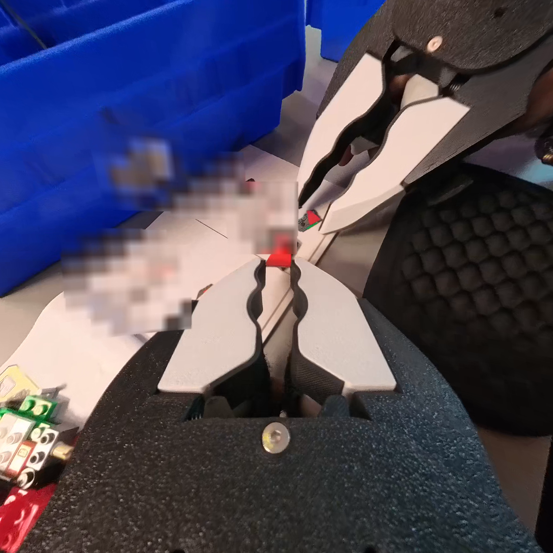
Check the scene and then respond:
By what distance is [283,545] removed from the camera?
1.46 inches

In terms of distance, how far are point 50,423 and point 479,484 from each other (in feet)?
0.601

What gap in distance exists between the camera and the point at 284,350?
0.488 ft

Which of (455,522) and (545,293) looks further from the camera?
(545,293)

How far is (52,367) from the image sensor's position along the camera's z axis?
5.51 inches

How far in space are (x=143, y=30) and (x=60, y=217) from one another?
117mm

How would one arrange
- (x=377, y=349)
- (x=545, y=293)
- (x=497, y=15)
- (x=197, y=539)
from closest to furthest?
1. (x=197, y=539)
2. (x=377, y=349)
3. (x=497, y=15)
4. (x=545, y=293)

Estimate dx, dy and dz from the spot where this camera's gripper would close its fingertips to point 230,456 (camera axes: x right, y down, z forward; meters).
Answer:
(-0.009, 0.045, -0.097)

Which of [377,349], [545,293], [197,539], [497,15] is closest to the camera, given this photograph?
[197,539]

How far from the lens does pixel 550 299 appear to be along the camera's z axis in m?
0.140

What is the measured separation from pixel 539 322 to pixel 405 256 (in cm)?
8.1

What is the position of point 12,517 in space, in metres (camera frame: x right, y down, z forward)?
(-0.112, 0.102, 0.099)

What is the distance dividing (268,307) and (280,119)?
7.10 inches

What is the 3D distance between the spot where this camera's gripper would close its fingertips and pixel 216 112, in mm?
121

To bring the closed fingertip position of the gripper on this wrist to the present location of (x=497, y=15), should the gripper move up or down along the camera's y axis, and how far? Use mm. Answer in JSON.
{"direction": "up", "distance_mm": 105}

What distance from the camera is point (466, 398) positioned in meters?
0.123

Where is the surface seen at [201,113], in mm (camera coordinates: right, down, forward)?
(-52, -113, 160)

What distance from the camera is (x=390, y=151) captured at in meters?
0.128

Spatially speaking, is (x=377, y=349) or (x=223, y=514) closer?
(x=223, y=514)

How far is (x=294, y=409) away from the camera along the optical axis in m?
0.136

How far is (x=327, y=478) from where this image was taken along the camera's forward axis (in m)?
0.044

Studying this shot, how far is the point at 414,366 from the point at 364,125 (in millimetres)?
141

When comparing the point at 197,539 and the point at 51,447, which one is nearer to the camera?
the point at 197,539

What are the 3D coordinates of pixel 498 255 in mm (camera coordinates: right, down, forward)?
(146, -14, 152)

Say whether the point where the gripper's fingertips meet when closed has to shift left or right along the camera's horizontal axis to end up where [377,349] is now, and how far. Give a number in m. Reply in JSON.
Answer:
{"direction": "right", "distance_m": 0.032}

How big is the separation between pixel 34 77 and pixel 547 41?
0.212 meters

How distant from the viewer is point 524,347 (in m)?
0.130
